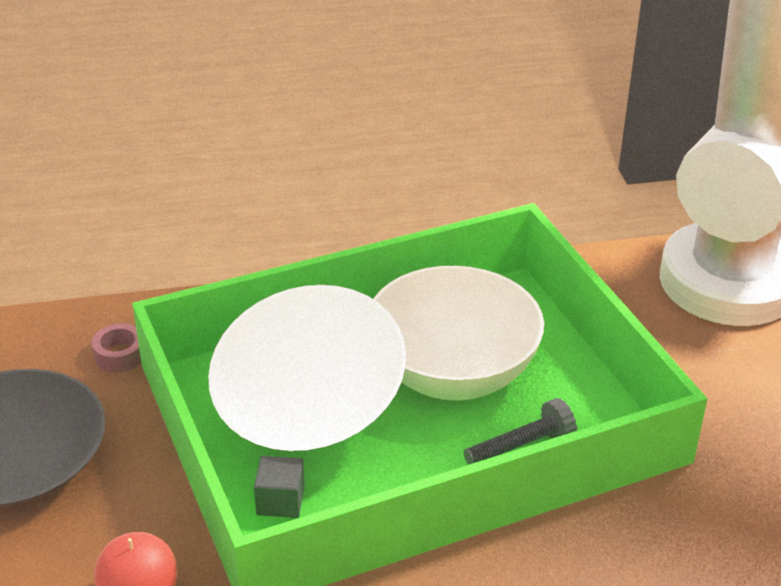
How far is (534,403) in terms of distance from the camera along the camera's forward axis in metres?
1.14

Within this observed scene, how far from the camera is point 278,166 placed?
3011 millimetres

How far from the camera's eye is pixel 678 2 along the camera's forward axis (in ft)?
8.79

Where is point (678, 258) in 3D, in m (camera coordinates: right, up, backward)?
(0.281, 0.034, -1.257)

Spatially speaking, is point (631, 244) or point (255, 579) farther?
point (631, 244)

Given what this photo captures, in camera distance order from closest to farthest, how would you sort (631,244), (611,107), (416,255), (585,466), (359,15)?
1. (585,466)
2. (416,255)
3. (631,244)
4. (611,107)
5. (359,15)

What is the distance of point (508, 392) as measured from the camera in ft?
3.79

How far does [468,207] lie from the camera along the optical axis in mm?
2885

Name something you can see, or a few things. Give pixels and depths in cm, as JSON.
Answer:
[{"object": "cube", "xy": [279, 487], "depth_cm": 101.7}]

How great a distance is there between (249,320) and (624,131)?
6.418 feet

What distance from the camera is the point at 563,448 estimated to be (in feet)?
3.30

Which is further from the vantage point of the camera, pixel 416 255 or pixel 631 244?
pixel 631 244

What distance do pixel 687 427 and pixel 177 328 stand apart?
45.5 cm

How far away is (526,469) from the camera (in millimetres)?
1004

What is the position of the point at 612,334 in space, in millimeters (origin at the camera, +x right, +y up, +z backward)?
(199, -37, -1155)

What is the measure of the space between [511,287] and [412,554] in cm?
28.7

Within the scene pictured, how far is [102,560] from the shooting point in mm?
946

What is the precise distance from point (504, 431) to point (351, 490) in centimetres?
14.8
